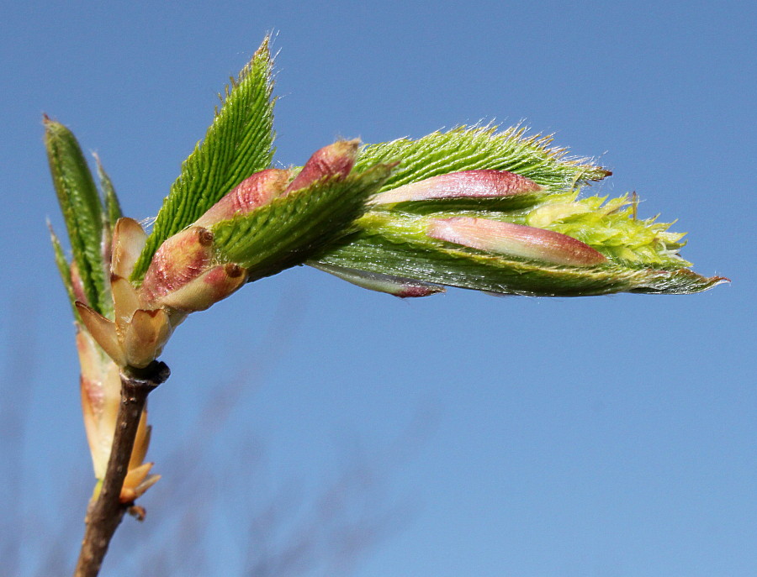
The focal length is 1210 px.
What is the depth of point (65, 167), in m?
0.12
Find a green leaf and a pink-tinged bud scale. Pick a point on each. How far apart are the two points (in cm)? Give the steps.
Green leaf: at (501, 269), depth ≈ 9.3 cm
Pink-tinged bud scale: at (515, 240), depth ≈ 9.3 cm
Gap in the image plane ≈ 0.2 cm
Depth gap = 9.3 − 9.3 = 0.0 cm
Total distance = √(gap in the image plane² + depth gap²) = √(0.2² + 0.0²) = 0.2 cm
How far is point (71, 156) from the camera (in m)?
0.12
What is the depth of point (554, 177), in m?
0.10
